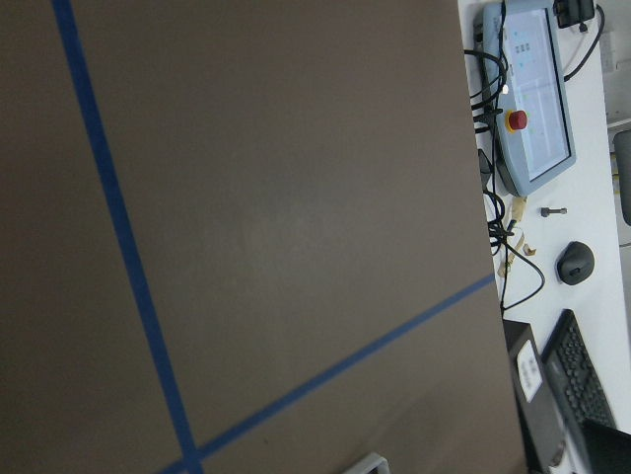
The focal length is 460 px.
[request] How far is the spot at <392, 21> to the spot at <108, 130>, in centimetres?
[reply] 28.9 cm
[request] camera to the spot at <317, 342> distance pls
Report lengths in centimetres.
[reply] 38.5 cm
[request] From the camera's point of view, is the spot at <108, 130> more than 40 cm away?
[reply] no
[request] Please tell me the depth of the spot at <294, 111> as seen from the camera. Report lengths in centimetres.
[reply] 36.6 cm
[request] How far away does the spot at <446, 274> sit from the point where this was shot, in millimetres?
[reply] 493 mm
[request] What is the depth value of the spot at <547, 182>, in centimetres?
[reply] 84.8 cm
